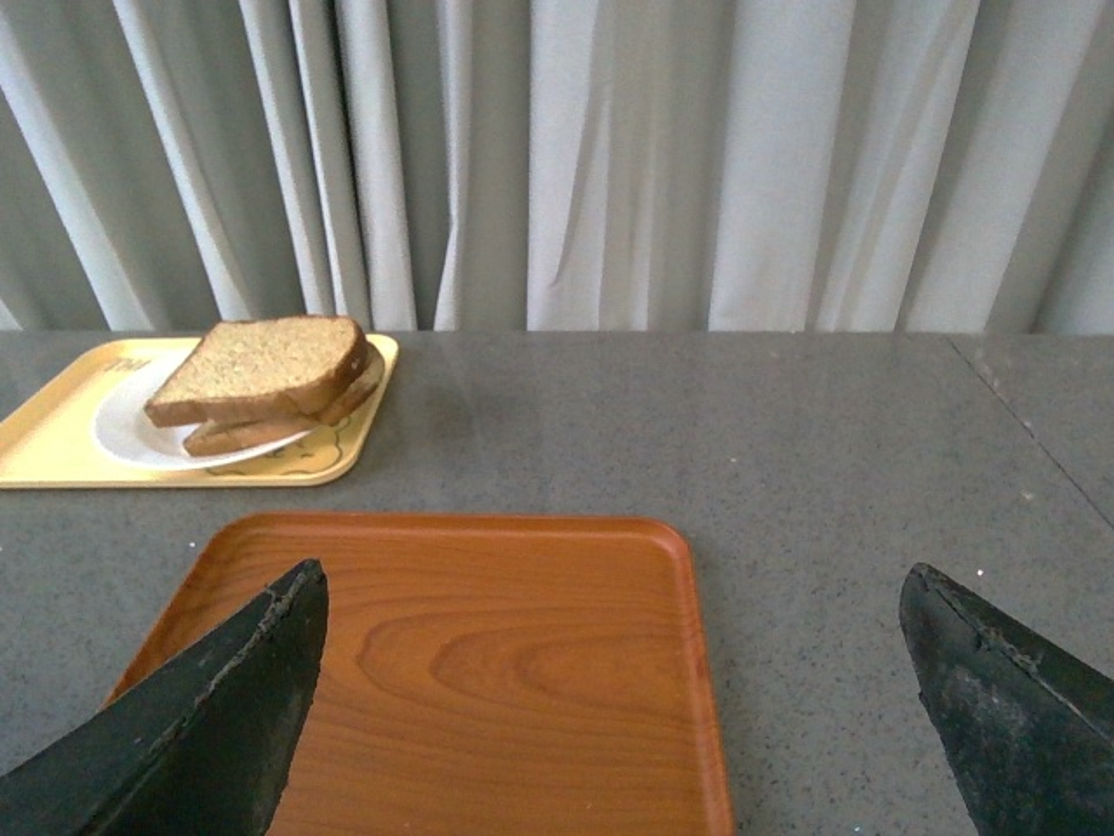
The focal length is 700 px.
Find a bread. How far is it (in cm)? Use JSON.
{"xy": [265, 370], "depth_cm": 50.0}
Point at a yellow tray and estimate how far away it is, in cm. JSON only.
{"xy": [47, 451], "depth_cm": 55.3}
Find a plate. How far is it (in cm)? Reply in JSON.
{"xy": [126, 436], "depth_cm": 52.8}
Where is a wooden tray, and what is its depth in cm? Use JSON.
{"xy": [512, 687], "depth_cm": 36.2}
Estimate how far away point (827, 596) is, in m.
0.412
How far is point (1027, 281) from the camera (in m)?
0.672
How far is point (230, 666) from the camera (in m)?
0.074
